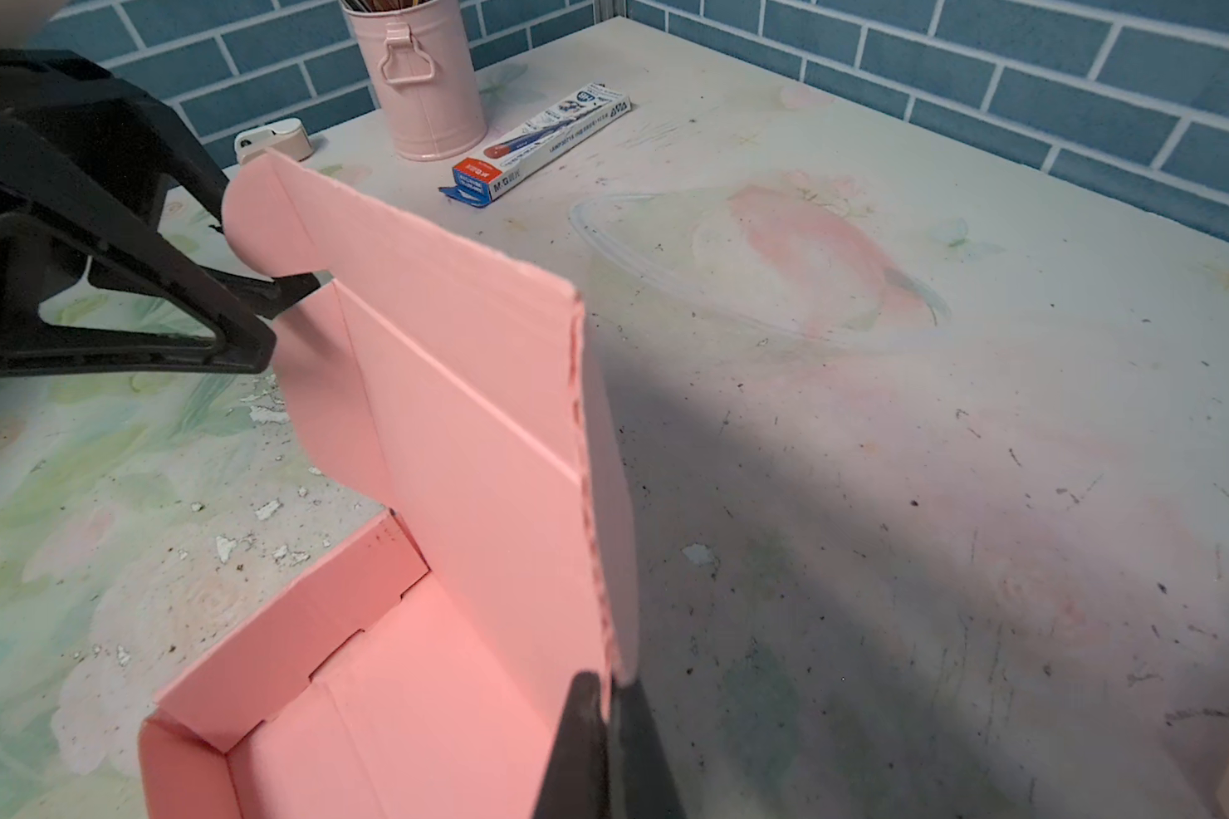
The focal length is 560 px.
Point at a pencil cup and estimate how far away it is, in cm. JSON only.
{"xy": [411, 43], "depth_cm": 45.4}
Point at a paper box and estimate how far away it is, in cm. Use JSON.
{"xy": [355, 733], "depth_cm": 22.1}
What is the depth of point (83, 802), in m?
0.221
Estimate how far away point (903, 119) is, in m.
0.537
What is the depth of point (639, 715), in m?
0.082
